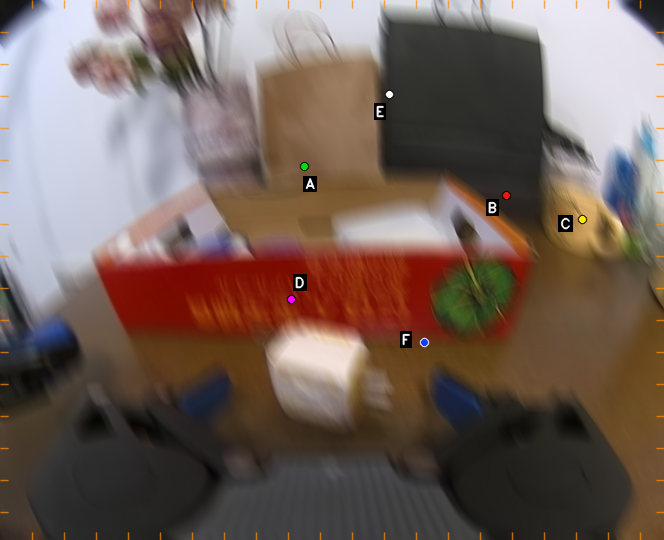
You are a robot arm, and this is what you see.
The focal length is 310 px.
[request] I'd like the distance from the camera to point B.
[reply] About 398 millimeters
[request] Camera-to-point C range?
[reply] About 315 millimeters
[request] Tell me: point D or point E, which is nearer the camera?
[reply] Point D
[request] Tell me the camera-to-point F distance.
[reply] About 207 millimeters
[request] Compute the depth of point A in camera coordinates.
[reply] About 475 millimeters
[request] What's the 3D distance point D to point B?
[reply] About 387 millimeters
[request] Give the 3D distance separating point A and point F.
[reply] About 383 millimeters
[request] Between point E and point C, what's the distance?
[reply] About 324 millimeters
